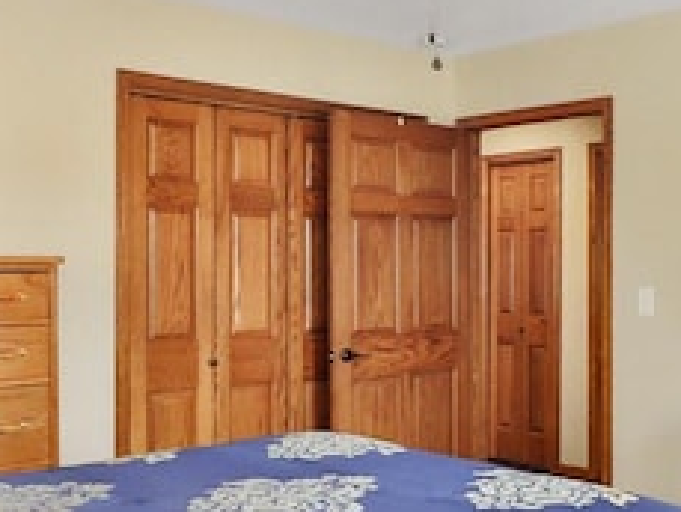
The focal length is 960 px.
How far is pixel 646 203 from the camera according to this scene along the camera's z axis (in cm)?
394

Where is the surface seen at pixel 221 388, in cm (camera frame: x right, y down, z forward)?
(-49, 57, 427)

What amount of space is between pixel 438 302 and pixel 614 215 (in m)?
1.07

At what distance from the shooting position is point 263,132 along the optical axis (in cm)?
443

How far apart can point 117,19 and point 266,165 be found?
87cm

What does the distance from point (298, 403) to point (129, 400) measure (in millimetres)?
817

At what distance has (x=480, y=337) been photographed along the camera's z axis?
4878 mm

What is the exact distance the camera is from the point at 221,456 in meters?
2.35

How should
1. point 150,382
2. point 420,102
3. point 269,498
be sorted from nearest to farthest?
1. point 269,498
2. point 150,382
3. point 420,102

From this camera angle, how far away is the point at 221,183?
4.31 meters

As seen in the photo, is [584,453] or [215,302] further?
[584,453]

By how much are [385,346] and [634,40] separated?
1.79m

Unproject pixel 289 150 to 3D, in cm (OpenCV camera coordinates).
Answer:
(-21, -48, 451)

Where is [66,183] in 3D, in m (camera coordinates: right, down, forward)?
(-0.99, -0.27, 3.84)

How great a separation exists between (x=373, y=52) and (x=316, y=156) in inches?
22.6

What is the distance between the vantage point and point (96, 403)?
12.7 feet

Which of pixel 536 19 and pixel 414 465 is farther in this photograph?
pixel 536 19

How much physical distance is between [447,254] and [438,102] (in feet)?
2.54

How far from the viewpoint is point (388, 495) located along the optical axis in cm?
189

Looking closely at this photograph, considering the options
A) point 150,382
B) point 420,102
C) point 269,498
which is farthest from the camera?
point 420,102

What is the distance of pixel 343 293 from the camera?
438cm

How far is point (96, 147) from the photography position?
391cm
